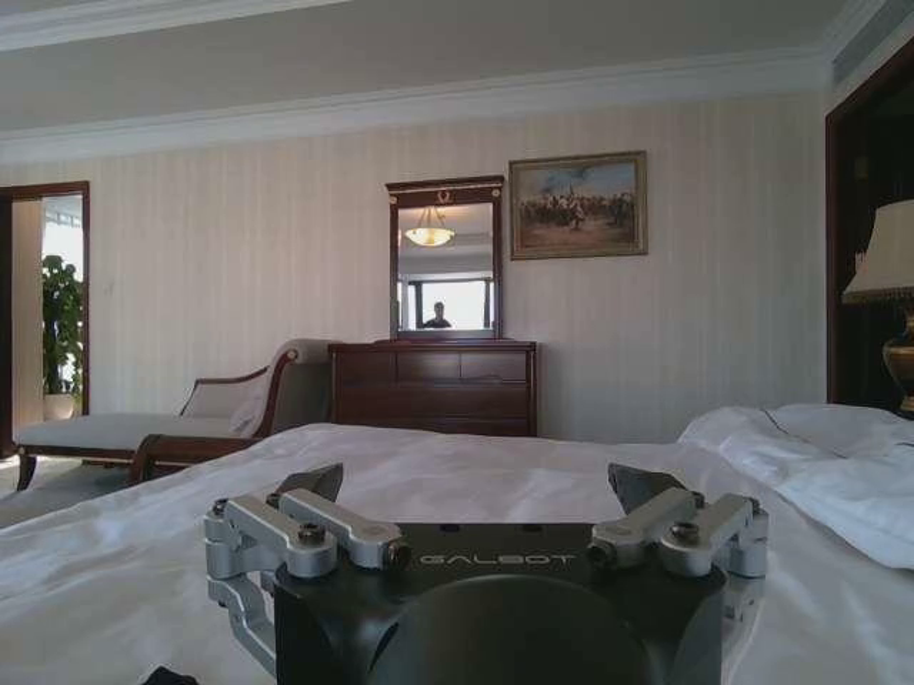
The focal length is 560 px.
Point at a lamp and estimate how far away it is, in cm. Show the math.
Pixel: (430, 234)
Opposite edges: (418, 219), (443, 244)
Size in the image = √((443 - 418)² + (244 - 219)²) = 35 px
Actual size ≈ 22.5 cm
Depth = focal length × actual size / size in the image = 560 × 22.5 / 35 = 360.0 cm
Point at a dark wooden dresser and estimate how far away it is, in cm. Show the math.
Pixel: (454, 386)
Opposite edges: (333, 388), (536, 388)
Size in the image = 536 - 333 = 203 px
Actual size ≈ 111.9 cm
Depth = focal length × actual size / size in the image = 560 × 111.9 / 203 = 308.7 cm
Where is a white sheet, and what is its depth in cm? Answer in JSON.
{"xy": [103, 577], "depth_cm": 52.3}
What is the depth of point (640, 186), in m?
3.225
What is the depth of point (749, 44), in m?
3.006
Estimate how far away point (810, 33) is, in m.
2.900
